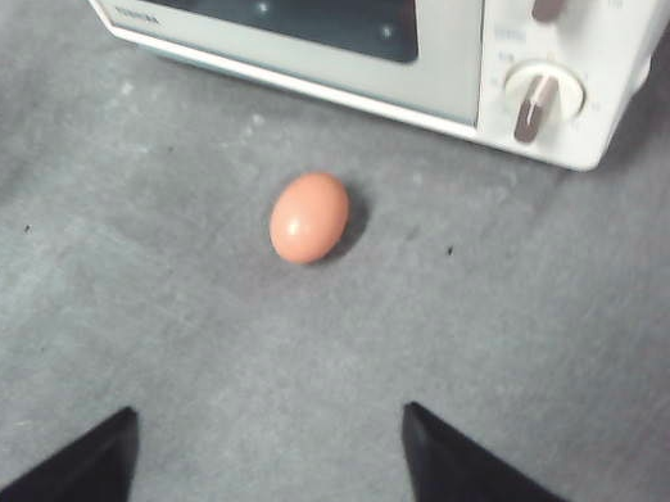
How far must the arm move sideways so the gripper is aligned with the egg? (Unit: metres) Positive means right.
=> 0.022
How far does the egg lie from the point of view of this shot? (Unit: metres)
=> 0.330
